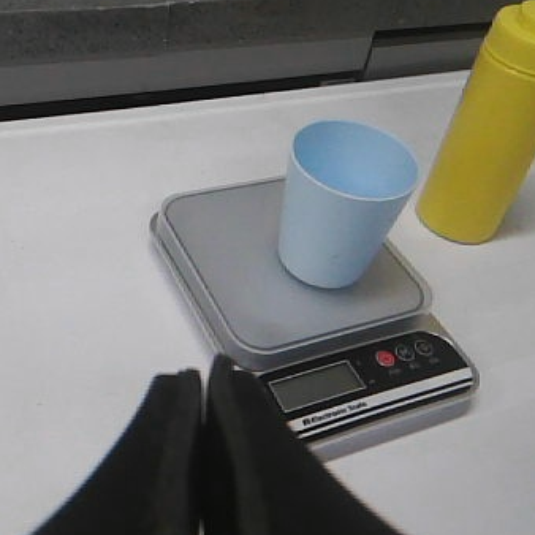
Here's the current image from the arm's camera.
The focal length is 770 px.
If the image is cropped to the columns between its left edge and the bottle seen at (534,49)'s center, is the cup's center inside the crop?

yes

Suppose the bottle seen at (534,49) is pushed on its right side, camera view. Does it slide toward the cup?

yes

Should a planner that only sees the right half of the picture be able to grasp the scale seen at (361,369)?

yes

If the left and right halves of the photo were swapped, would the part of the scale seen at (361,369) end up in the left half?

yes

